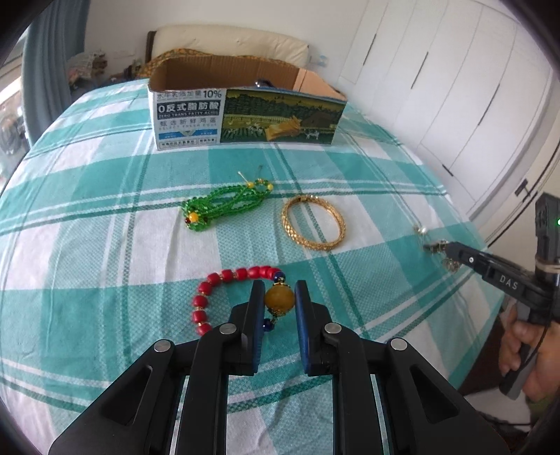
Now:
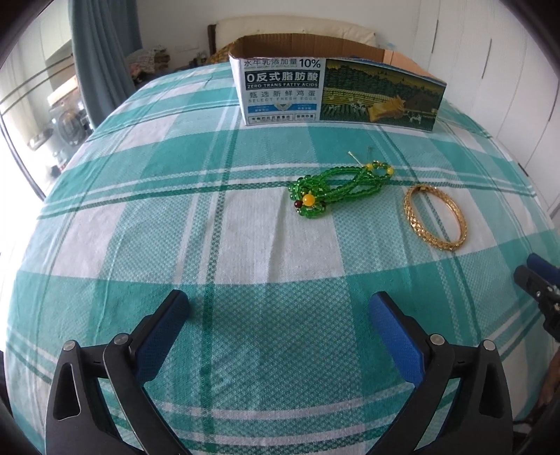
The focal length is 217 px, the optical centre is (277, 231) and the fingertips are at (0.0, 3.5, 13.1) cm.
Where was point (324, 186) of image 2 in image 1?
[208, 205]
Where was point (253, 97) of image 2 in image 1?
[163, 125]
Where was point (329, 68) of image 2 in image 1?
[229, 97]
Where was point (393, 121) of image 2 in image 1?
[290, 138]
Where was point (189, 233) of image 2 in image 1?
[109, 247]
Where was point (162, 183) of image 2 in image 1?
[88, 206]
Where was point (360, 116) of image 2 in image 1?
[257, 137]
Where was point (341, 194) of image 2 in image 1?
[221, 210]
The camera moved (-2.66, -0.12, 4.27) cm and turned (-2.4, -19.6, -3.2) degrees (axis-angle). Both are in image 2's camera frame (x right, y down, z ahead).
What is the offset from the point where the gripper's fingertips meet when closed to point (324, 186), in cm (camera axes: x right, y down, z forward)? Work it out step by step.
Match in image 1: (208, 205)
Lens distortion: too large to triangulate
Depth ≈ 14.2 cm
Right of the camera ≈ 3.1 cm
Down from the camera ≈ -3.1 cm
Offset = (right, down, depth) - fingertips = (3.1, -3.1, 14.2) - (0.0, 3.5, 13.1) = (3.1, -6.6, 1.1) cm
If I closed now, would that point be between the fingertips? no
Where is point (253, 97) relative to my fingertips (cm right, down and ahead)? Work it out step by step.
Match in image 1: (163, 125)
Lens distortion: noticeable, but triangulation still works here
Without the rotation = (163, 125) rotated by (2.4, 19.6, 3.2) degrees = (250, 121)
Shift in y = 121 - 97 = 24 px
Pixels from centre = 121 - 231 = -110 px
Depth = (focal length × move down - pixels from centre × move ahead) / shift = (217 × (-0.12) - (-110) × 4.27) / 24 = (-26.04 - (-469.7)) / 24 = 443.66 / 24 = 18.5 cm
Right of the camera ≈ -2.4 cm
Down from the camera ≈ -13.4 cm
Offset = (right, down, depth) - fingertips = (-2.4, -13.4, 18.5) - (0.0, 3.5, 13.1) = (-2.4, -16.9, 5.4) cm
If I closed now, would that point be between the fingertips? no
